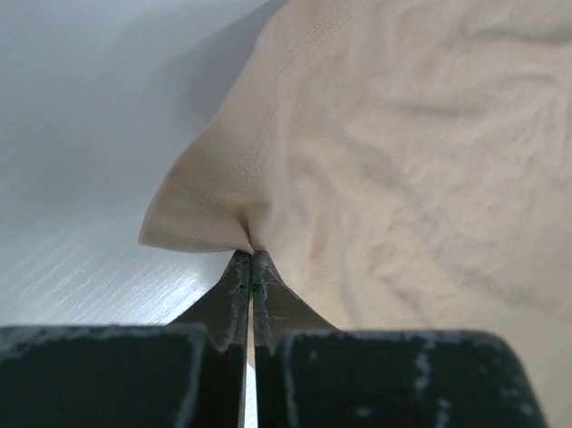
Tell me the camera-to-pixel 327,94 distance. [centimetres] 18.4
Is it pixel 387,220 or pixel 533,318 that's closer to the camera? pixel 387,220
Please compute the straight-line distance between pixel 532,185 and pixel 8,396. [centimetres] 27.8
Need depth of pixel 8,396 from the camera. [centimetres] 3.0
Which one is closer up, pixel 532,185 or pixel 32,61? pixel 32,61
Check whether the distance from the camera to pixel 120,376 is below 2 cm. no
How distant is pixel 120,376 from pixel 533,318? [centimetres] 30.3
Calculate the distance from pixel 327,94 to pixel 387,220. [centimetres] 7.3
